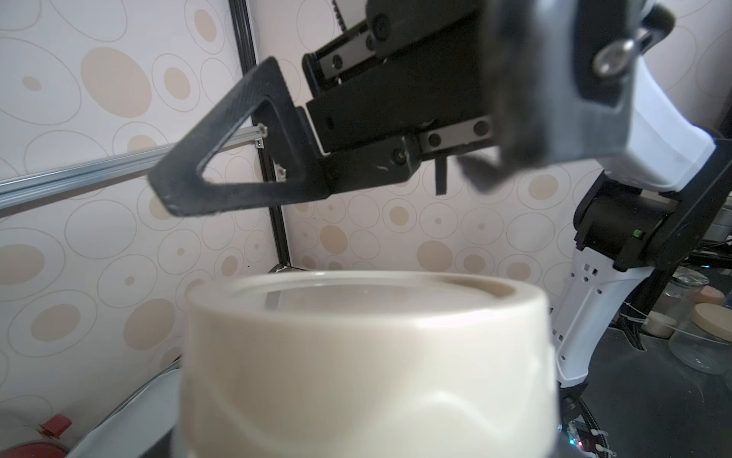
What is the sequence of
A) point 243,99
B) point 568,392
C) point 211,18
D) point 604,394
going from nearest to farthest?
point 243,99
point 568,392
point 604,394
point 211,18

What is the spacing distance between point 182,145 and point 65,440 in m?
0.71

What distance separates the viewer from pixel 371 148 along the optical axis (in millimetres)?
120

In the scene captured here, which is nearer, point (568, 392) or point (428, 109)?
point (428, 109)

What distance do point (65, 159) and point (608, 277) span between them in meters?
0.81

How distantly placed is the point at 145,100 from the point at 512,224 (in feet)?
2.82

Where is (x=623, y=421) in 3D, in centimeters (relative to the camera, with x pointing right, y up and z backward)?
(47.2, -32.4, -46.0)

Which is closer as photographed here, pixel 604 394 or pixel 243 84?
pixel 243 84

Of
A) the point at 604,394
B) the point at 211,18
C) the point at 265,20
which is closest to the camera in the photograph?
the point at 604,394

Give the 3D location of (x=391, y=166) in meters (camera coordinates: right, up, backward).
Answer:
(0.013, 0.028, -0.120)

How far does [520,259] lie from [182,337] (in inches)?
35.34

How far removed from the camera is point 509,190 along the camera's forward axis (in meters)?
0.62

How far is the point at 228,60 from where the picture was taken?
675 millimetres

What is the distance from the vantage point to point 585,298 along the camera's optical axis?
0.34 metres

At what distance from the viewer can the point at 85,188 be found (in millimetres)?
448

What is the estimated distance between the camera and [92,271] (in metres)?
0.47

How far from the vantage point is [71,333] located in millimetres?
456

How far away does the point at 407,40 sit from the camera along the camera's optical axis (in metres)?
0.09

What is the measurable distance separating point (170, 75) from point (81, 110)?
18.2cm

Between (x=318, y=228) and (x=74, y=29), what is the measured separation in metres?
0.63

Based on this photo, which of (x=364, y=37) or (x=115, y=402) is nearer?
(x=364, y=37)

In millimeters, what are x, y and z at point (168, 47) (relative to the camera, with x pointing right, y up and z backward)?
(-411, 359, -539)

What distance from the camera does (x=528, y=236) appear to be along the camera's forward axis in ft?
2.12
